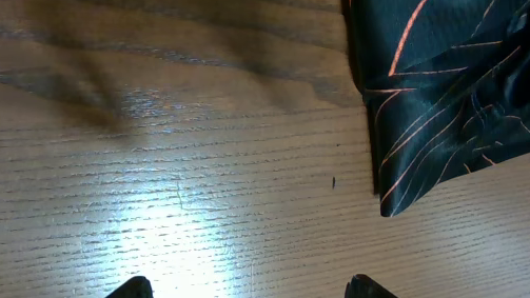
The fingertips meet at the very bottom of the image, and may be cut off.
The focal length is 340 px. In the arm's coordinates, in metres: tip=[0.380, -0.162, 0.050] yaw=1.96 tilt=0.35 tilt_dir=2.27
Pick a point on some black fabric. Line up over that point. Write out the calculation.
Black fabric: at (469, 50)
Where the gripper would land: (203, 206)
Offset right in the picture: about 0.123 m
Offset up in the picture: about 0.064 m
Picture right, in the arm's axes = (cos(yaw), sin(yaw)) = (cos(1.96), sin(1.96)) = (-0.379, 0.925)
Picture up, in the arm's axes = (-sin(yaw), cos(yaw)) = (-0.925, -0.379)
Move = offset right * picture right + offset up * picture up = 0.123 * (-0.379, 0.925) + 0.064 * (-0.925, -0.379) = (-0.106, 0.090) m
Goal = tip + move = (0.380, -0.162) + (-0.106, 0.090) = (0.274, -0.072) m
Length of the move = sqrt((-0.106)^2 + 0.090^2) = 0.139 m
Lined up before the move (within 0.02 m)? 0.139 >= 0.02, so no
